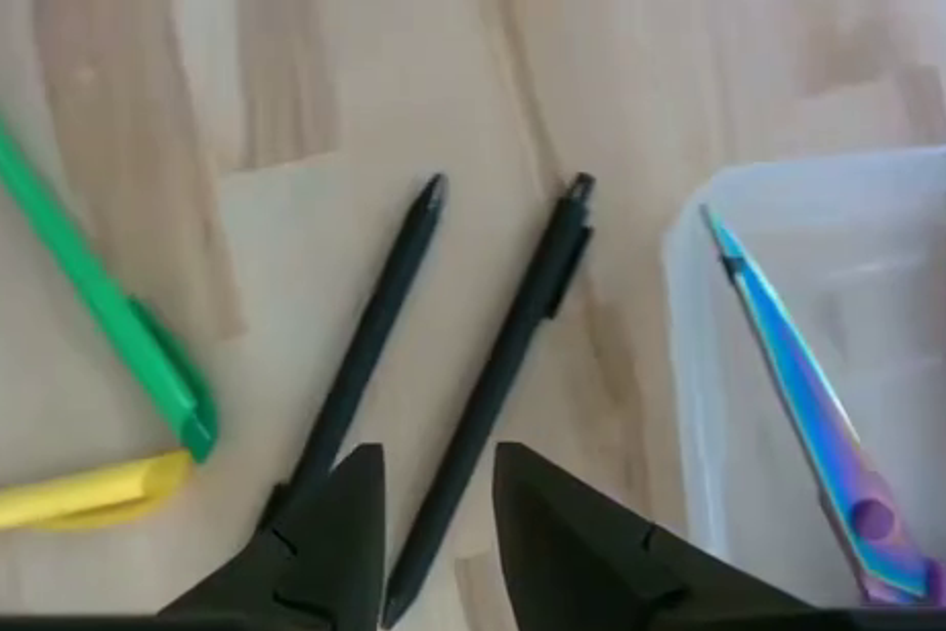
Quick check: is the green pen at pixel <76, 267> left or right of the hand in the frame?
left
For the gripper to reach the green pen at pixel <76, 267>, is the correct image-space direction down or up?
up
